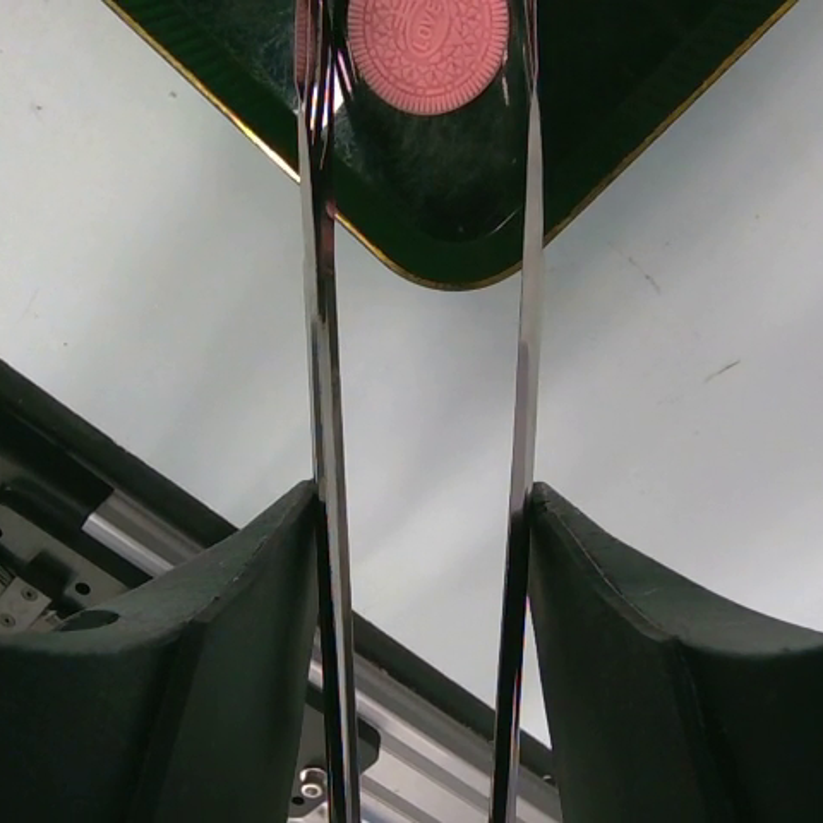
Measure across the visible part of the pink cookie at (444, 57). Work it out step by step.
Physical size ≈ 4.2 cm
Endpoints: (354, 57), (503, 57)
Size in the image = 503 - 354 = 149 px
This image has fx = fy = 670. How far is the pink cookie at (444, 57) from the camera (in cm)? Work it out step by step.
Depth = focal length × physical size / size in the image = 670 × 4.2 / 149 = 18.9 cm
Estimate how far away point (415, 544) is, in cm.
26.8
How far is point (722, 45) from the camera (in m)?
0.175
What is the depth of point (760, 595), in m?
0.268
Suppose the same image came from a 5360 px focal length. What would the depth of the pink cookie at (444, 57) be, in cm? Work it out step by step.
Depth = focal length × physical size / size in the image = 5360 × 4.2 / 149 = 151.1 cm
